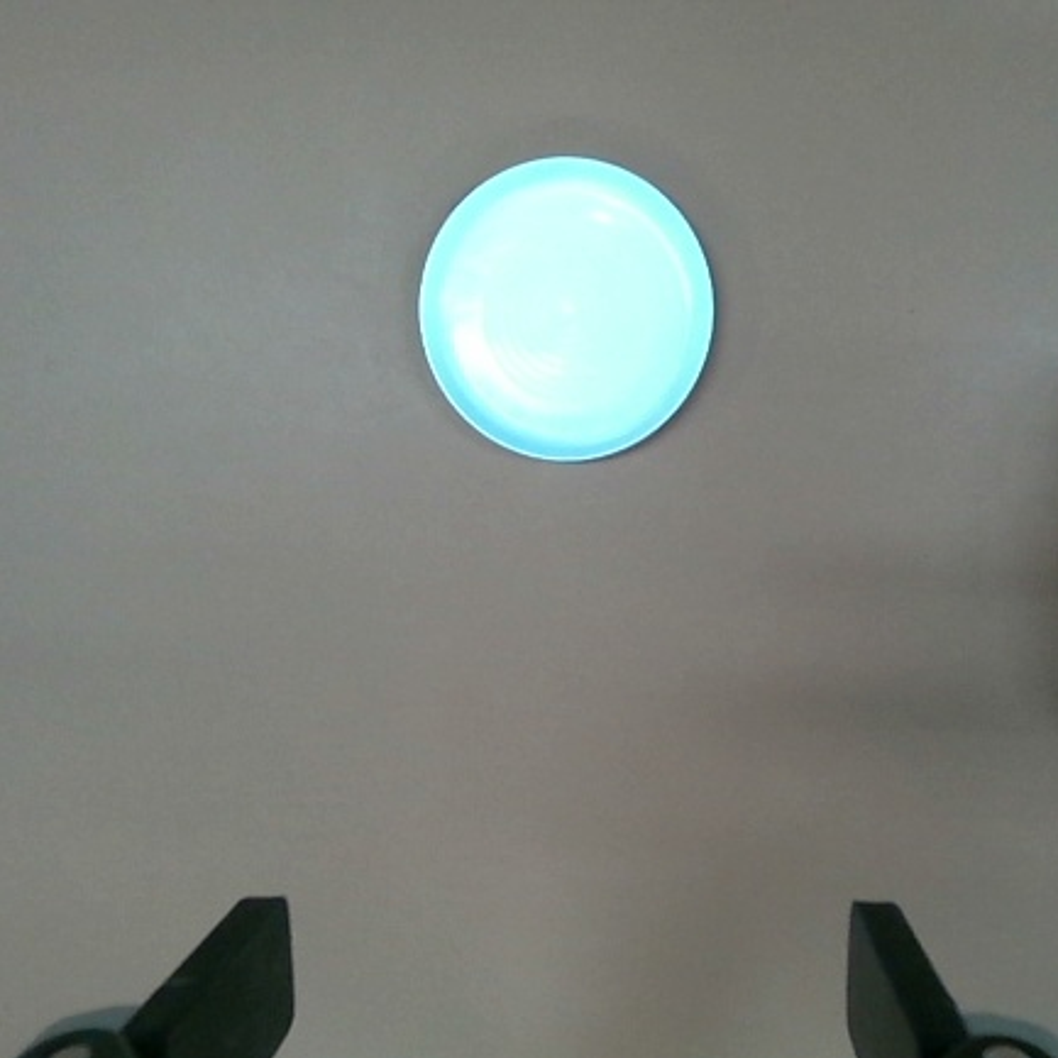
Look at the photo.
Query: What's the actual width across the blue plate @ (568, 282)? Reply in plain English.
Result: Somewhere near 7.2 in.
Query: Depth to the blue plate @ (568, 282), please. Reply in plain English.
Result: 23.7 in or so.
